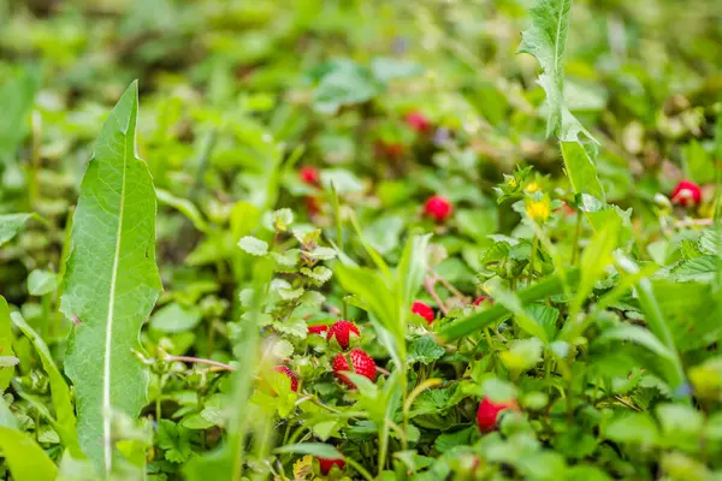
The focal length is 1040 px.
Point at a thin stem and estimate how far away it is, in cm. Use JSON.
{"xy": [200, 361], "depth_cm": 30.4}
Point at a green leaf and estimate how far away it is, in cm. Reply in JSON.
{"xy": [112, 280], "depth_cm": 31.2}
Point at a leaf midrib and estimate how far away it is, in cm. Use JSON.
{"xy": [110, 314], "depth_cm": 30.9}
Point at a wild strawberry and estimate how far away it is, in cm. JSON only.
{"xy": [357, 363], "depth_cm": 29.7}
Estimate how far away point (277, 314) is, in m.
0.310
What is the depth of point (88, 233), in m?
0.314
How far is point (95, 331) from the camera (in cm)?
30.6
